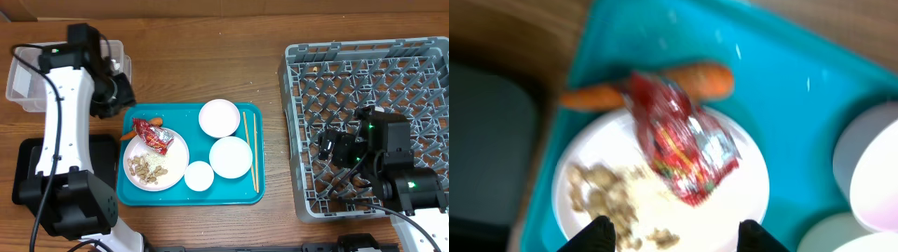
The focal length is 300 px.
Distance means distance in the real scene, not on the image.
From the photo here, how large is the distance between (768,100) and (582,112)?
0.154m

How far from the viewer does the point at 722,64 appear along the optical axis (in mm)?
221

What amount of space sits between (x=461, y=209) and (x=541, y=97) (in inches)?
5.17

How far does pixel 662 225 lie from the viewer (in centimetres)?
26.9

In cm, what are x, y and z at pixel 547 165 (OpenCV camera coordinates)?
(-10.4, 3.3, 25.0)

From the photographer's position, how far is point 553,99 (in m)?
0.241

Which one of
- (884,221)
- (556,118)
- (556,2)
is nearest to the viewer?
(556,2)

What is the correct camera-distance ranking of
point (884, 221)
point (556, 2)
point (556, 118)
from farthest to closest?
point (884, 221) > point (556, 118) > point (556, 2)

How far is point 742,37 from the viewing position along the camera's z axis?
234 mm

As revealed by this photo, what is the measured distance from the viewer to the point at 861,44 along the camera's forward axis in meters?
0.248

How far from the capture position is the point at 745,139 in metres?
0.248

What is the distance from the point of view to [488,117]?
0.238 metres

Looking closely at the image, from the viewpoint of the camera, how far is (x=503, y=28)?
0.711 feet

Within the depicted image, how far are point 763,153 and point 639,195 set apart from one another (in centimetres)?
11.8

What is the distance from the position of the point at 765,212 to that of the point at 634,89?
0.198 m

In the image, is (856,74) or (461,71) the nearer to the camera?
(461,71)

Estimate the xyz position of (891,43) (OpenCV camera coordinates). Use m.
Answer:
(0.184, -0.070, 0.249)

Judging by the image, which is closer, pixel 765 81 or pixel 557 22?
pixel 557 22

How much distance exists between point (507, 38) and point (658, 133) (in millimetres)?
134

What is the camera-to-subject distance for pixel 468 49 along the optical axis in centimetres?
22.0

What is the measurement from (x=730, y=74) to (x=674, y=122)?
0.204ft

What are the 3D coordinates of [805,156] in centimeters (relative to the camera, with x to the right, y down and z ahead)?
(12.5, 2.9, 28.3)

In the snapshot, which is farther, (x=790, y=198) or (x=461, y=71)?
(x=790, y=198)
